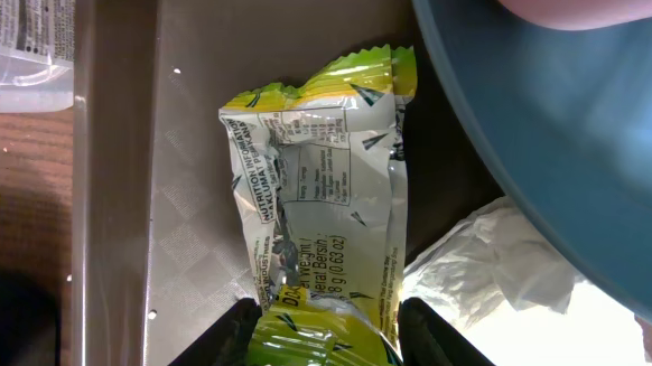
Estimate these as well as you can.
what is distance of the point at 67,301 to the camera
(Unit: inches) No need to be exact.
5 in
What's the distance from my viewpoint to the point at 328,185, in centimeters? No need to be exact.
10 cm
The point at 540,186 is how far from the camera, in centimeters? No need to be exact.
8 cm
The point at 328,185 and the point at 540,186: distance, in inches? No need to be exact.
2 in
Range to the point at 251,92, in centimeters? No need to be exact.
11 cm
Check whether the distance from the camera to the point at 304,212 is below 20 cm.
Yes
